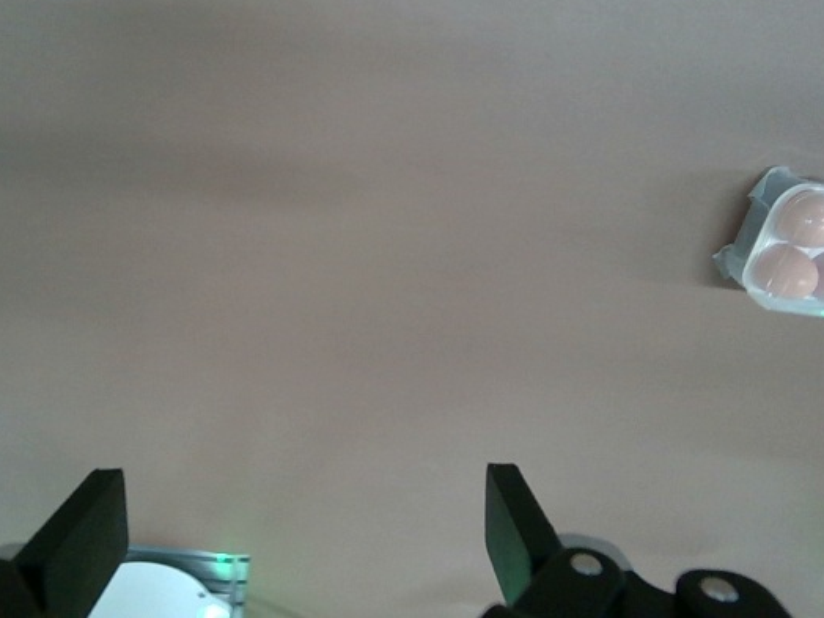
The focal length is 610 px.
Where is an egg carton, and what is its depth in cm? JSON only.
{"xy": [785, 257], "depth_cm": 47.1}
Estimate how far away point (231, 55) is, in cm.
44.3
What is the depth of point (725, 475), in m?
0.634
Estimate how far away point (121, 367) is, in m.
0.562
